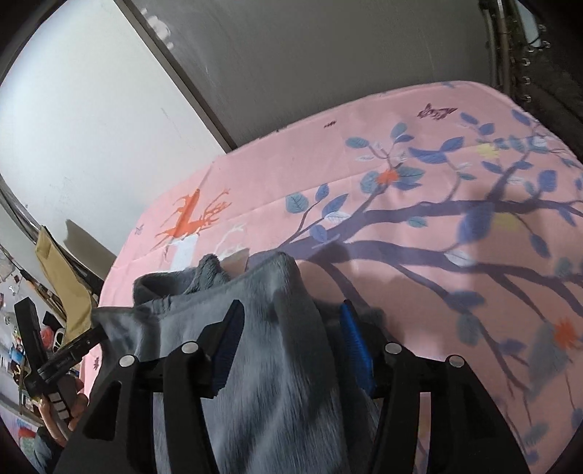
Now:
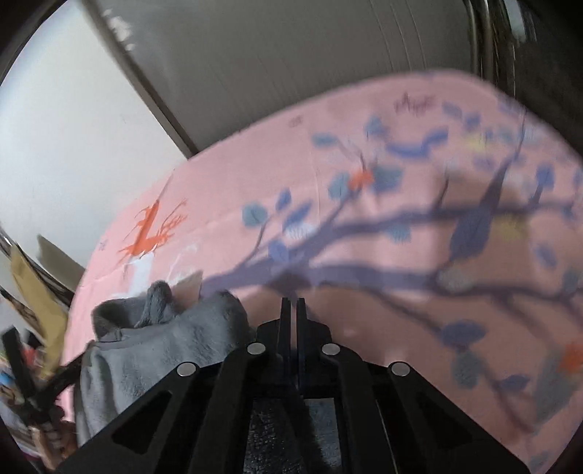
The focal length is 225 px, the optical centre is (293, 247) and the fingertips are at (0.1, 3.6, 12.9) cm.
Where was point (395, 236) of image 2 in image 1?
[415, 222]
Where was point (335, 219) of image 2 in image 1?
[366, 208]
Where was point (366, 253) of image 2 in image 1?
[390, 235]
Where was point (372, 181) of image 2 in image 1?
[397, 178]
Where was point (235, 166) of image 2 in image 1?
[276, 161]
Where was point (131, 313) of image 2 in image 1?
[175, 283]
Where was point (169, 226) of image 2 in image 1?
[213, 212]
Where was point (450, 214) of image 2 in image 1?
[461, 206]
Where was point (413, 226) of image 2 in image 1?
[429, 215]
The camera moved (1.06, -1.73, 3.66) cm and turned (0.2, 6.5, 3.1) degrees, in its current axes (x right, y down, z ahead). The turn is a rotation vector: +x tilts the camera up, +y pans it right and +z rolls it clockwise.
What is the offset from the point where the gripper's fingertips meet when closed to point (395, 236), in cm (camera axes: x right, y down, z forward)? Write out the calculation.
In image 1: (415, 222)
Lens distortion: too large to triangulate
Depth ≈ 14.6 cm
Right of the camera ≈ 7.2 cm
Down from the camera ≈ -0.8 cm
From the fingertips = (right, down, depth) − fingertips = (7.2, -0.8, 14.6) − (0.1, 3.6, 12.9) = (7.1, -4.4, 1.7) cm
Would closing now pinch that exact spot? no
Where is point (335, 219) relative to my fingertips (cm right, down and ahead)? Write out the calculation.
In image 1: (366, 208)
Lens distortion: too large to triangulate
Depth ≈ 17.6 cm
Right of the camera = (x − centre x) × depth ÷ focal length = (335 − 293) × 17.6 ÷ 225 = 3.3 cm
Down from the camera = (y − centre y) × depth ÷ focal length = (219 − 247) × 17.6 ÷ 225 = -2.2 cm
From the fingertips = (right, down, depth) − fingertips = (3.3, -2.2, 17.6) − (0.1, 3.6, 12.9) = (3.2, -5.8, 4.7) cm
Would closing now pinch that exact spot? no
